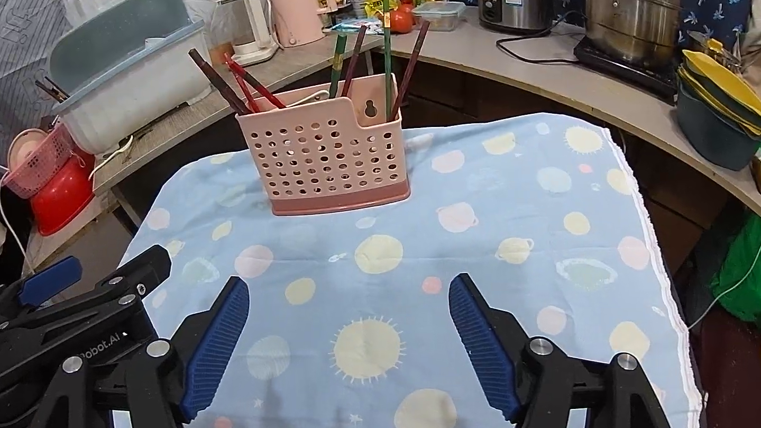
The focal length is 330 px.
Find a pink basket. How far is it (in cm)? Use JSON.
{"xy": [324, 156], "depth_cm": 37.7}
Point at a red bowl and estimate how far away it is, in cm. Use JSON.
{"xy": [66, 194], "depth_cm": 60.0}
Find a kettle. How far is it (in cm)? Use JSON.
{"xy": [295, 3], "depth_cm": 82.0}
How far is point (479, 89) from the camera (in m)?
0.767
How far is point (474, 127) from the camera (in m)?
0.463
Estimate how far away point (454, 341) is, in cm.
26.8
